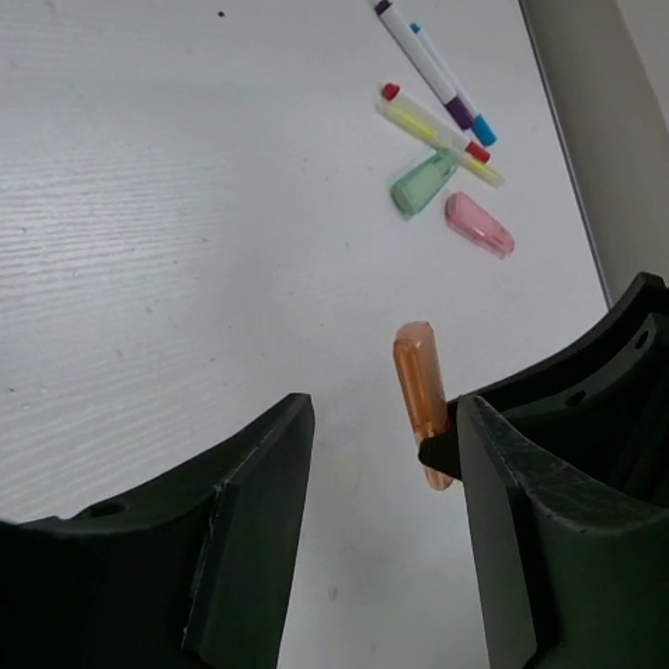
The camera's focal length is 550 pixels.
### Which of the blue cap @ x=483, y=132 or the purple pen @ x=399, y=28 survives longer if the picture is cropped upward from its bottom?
the purple pen

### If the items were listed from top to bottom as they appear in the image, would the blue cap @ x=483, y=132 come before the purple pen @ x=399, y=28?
no

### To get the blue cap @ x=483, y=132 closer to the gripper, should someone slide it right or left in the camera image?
left

